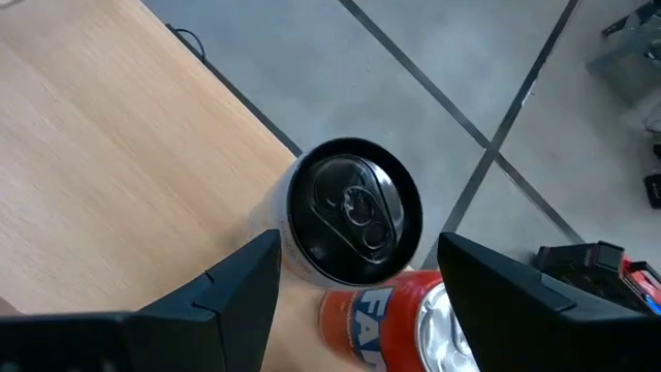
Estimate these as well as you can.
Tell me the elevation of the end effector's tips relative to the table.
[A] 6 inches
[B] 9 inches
A
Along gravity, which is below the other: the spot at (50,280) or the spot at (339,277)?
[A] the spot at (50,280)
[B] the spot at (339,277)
A
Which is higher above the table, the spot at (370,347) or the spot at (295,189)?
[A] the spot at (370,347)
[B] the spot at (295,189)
B
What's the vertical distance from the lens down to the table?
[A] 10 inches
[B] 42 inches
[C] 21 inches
A
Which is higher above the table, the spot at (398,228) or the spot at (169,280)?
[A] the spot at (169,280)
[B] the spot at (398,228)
B
